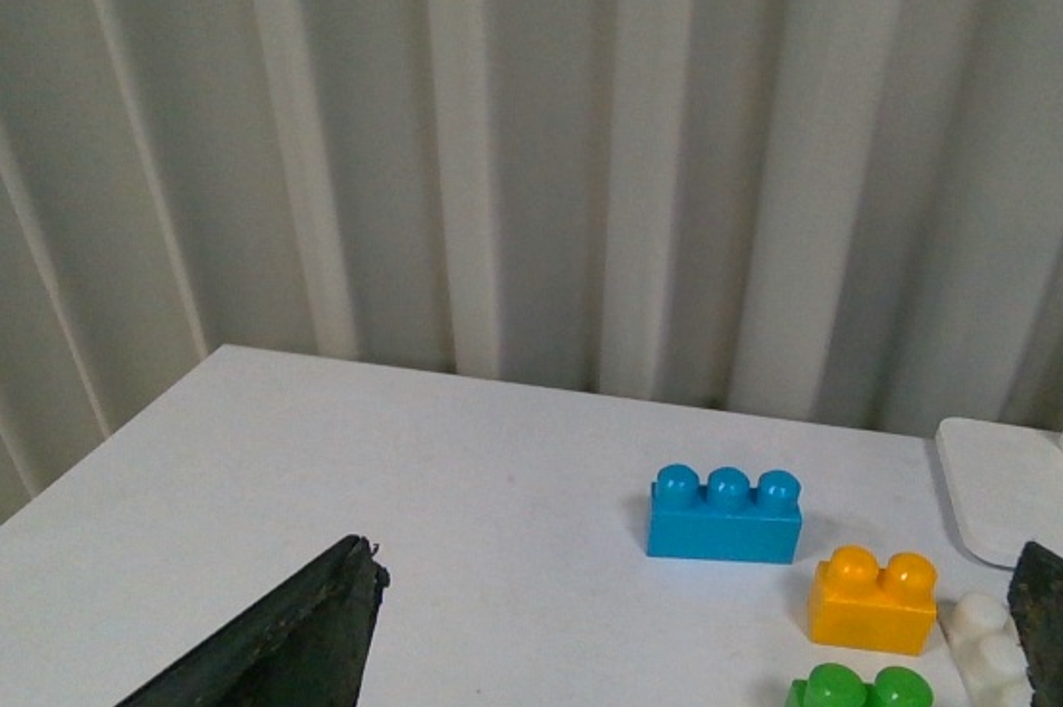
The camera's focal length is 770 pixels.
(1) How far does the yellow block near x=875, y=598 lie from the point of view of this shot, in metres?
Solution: 0.434 metres.
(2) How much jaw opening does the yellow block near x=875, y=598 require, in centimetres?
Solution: 7.0 centimetres.
